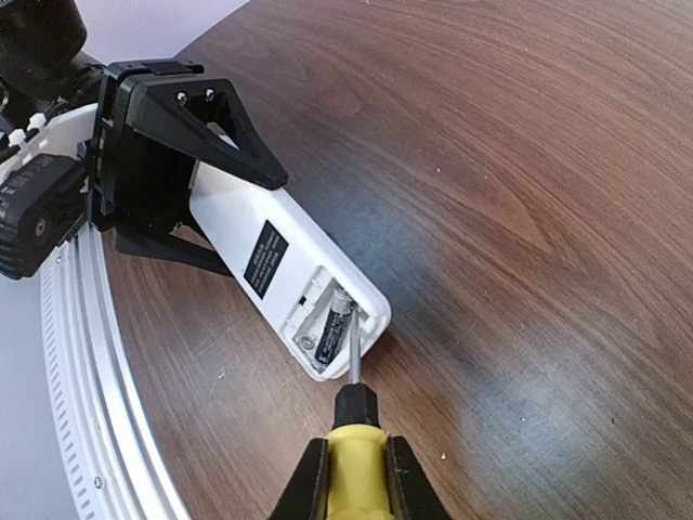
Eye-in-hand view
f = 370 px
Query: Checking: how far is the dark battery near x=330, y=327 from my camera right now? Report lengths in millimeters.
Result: About 152 mm
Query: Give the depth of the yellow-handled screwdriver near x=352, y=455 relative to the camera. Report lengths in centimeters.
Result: About 8.0 cm
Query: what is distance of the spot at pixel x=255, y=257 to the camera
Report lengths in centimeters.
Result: About 16.8 cm
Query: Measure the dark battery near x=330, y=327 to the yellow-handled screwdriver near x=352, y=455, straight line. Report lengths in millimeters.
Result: About 75 mm
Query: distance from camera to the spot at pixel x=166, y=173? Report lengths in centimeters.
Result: About 18.6 cm
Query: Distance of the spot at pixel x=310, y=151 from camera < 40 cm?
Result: Yes
